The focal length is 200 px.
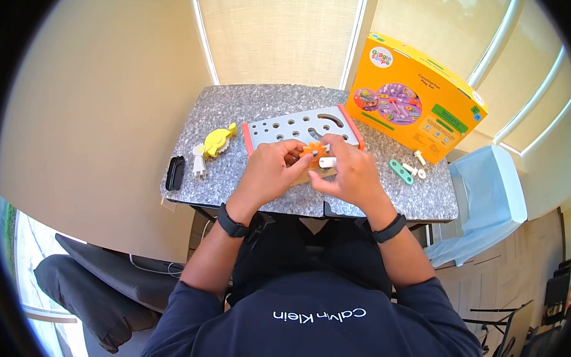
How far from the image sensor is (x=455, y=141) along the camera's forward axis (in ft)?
1.408

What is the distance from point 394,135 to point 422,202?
0.242 m

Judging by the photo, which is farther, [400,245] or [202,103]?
[202,103]

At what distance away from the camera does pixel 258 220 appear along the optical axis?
0.327m

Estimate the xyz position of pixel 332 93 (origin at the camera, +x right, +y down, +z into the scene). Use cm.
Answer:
(17.4, -32.3, 67.9)

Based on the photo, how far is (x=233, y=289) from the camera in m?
0.453

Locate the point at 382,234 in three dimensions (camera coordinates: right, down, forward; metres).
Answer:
(0.173, 0.099, 0.311)

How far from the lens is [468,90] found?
0.303m

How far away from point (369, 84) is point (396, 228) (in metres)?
0.409

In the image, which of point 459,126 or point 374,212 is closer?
point 374,212

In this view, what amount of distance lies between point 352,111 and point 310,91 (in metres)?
0.184

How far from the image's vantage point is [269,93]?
674mm

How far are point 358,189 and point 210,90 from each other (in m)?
0.683

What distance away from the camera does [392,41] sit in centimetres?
36.4

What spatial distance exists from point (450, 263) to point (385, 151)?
3.610ft

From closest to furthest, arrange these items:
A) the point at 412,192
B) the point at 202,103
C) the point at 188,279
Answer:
the point at 188,279, the point at 412,192, the point at 202,103

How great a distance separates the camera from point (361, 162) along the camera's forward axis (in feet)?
0.958

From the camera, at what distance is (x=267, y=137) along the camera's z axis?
40.3cm

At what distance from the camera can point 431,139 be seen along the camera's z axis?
0.486 metres

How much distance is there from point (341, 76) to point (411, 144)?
27.38 inches

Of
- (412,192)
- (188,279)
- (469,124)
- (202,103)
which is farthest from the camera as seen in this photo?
(202,103)

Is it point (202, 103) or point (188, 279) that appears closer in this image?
point (188, 279)

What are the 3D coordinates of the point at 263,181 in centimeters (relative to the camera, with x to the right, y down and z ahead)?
(-3.3, 0.4, 28.9)
